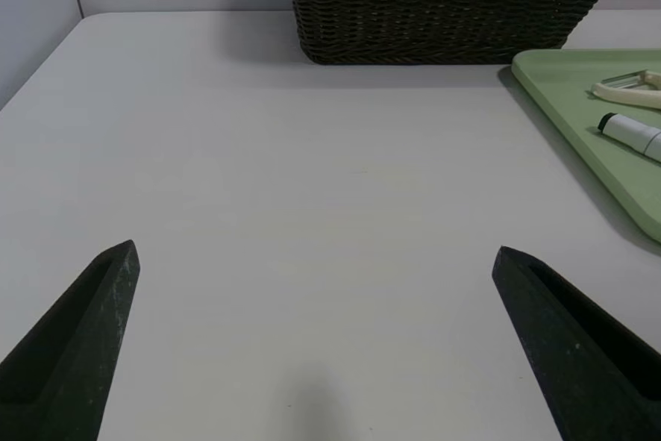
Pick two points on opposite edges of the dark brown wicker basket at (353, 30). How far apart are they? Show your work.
Real size ≈ 23.5 cm
Opposite edges: (298, 32), (570, 32)
Apparent size = 570 − 298 = 272 px
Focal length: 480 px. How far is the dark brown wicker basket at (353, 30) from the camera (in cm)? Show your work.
Depth = focal length × real size ÷ apparent size = 480 × 23.5 ÷ 272 = 41.5 cm
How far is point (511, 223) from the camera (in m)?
0.274
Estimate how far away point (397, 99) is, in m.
0.387
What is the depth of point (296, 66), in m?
0.437
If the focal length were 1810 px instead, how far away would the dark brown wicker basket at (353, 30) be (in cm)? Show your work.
Depth = focal length × real size ÷ apparent size = 1810 × 23.5 ÷ 272 = 156.4 cm
